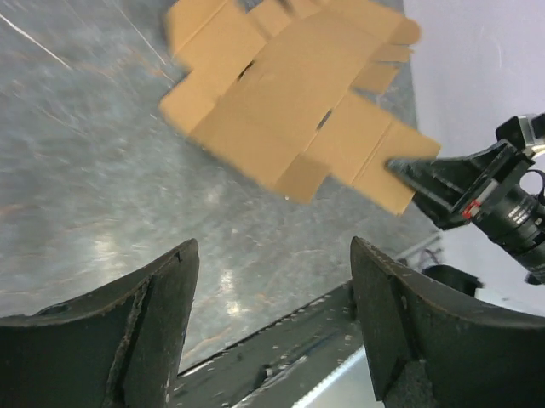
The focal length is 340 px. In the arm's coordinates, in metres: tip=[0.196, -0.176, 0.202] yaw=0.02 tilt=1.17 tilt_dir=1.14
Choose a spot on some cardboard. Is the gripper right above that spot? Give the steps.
Cardboard: at (267, 99)
Where the gripper would land: (112, 246)
Offset right in the picture ~ 0.134 m
Offset up in the picture ~ 0.156 m
Picture right, in the arm's axes = (cos(yaw), sin(yaw)) = (cos(0.02), sin(0.02)) = (1.000, 0.020)
Picture up, in the arm's axes = (-sin(yaw), cos(yaw)) = (-0.020, 1.000)
Move = offset right * picture right + offset up * picture up = 0.134 * (1.000, 0.020) + 0.156 * (-0.020, 1.000) = (0.131, 0.159) m
Goal = tip + move = (0.196, -0.176) + (0.131, 0.159) = (0.327, -0.017) m
Length of the move = sqrt(0.131**2 + 0.159**2) = 0.206 m
Lined up (within 0.02 m)? 0.206 >= 0.02, so no
